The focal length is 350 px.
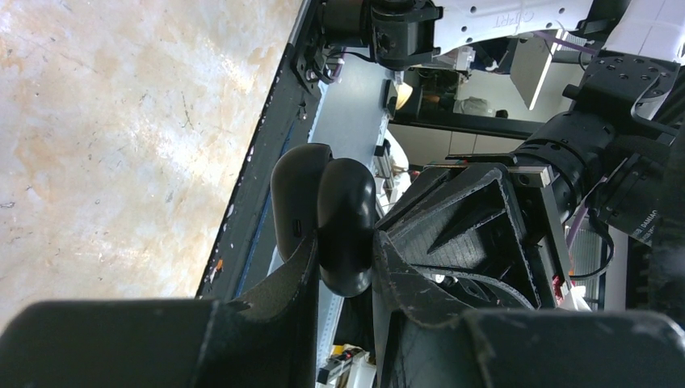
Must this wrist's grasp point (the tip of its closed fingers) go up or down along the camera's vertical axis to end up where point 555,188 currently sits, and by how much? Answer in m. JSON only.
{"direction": "up", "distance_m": 0.023}

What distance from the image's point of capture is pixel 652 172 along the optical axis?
0.713 ft

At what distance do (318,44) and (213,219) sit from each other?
0.27 meters

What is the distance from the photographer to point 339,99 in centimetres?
59.9

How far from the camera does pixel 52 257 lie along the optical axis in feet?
0.65

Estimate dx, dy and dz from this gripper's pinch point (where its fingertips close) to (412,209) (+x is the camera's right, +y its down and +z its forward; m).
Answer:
(0.034, -0.011, 0.037)

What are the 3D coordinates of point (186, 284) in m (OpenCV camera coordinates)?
(-0.146, 0.082, 0.313)

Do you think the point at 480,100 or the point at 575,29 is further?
the point at 480,100

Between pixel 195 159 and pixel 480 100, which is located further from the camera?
pixel 480 100

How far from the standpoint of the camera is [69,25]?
18.5 cm

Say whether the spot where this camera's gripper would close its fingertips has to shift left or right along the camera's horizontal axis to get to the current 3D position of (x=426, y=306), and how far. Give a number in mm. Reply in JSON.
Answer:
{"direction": "right", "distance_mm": 17}

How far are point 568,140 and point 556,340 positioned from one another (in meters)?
0.25

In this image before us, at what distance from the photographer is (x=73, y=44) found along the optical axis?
0.19 metres

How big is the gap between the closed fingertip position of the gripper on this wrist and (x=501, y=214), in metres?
0.10

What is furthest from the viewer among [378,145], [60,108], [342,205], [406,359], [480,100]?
[480,100]

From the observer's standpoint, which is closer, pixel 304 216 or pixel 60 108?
pixel 304 216

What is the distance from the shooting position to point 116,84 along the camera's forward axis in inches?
8.51

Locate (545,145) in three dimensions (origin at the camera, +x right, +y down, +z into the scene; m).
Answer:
(0.137, -0.034, 0.240)

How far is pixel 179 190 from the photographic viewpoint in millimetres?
285

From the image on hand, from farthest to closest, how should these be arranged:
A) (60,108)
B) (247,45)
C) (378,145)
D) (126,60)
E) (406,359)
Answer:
(378,145) > (247,45) > (126,60) > (60,108) > (406,359)

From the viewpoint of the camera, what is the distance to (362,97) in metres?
0.72

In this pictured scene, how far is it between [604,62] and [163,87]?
342 millimetres

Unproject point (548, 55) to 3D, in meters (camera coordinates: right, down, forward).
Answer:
(0.562, -0.390, 0.972)

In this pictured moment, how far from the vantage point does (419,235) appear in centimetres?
18.0

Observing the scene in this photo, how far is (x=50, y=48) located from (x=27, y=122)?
0.04m

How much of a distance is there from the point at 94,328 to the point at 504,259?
0.21 metres

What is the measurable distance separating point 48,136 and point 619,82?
372 millimetres
